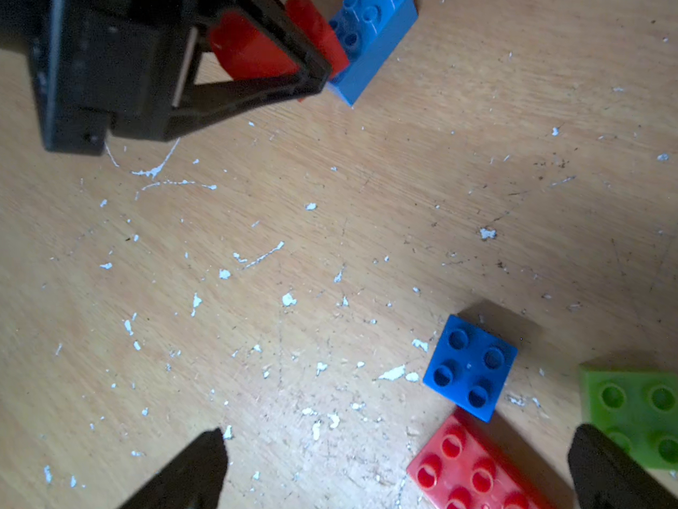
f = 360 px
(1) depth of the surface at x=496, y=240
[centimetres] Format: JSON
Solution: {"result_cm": 17.0}
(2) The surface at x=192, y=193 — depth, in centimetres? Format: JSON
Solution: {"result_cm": 26.2}
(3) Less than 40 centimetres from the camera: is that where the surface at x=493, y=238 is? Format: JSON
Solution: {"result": true}
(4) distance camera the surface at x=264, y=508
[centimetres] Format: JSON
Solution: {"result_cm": 20.7}
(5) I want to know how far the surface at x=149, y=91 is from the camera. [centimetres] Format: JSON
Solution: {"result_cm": 11.9}
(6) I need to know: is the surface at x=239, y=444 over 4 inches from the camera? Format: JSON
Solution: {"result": true}
